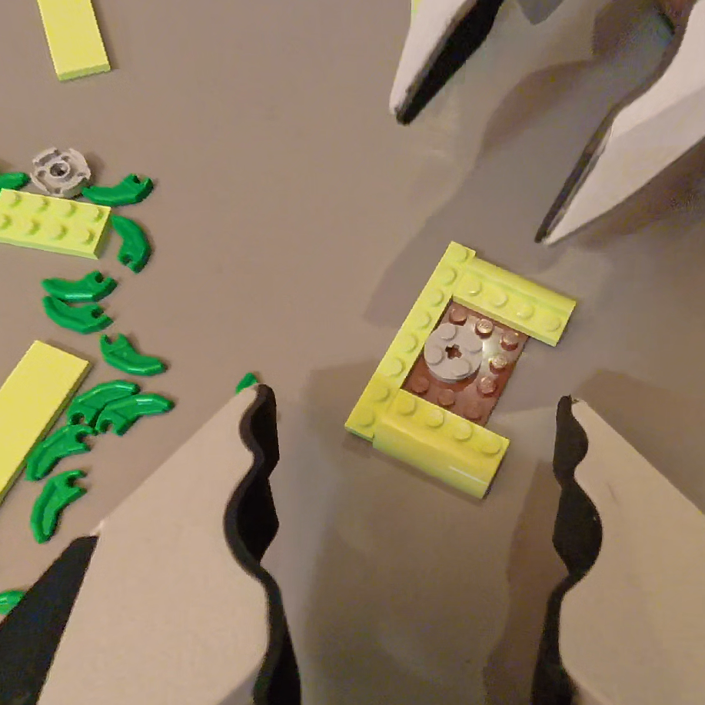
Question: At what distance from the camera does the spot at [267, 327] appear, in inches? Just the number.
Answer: 7.2

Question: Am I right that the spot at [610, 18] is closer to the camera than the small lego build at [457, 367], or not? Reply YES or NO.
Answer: NO.

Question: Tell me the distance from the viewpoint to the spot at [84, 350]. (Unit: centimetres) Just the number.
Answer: 18.2

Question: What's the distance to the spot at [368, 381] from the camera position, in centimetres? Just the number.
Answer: 17.2

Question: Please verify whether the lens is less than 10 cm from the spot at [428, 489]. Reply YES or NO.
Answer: NO.

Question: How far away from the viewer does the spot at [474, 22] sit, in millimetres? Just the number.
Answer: 145

